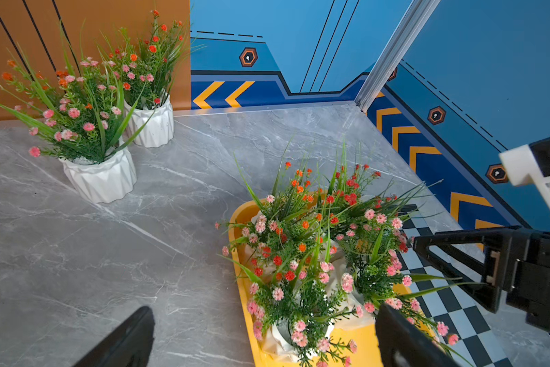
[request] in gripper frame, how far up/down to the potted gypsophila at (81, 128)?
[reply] 2.4 cm up
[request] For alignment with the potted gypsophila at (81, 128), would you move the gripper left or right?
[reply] Left
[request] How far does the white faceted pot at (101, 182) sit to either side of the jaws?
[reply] 24.3 cm to the left
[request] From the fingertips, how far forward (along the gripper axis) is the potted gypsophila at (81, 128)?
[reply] Around 21.1 cm
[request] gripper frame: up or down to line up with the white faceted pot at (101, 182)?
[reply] Down
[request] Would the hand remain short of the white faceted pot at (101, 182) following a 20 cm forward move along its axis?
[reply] Yes
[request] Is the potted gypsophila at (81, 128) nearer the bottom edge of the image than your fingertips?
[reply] No
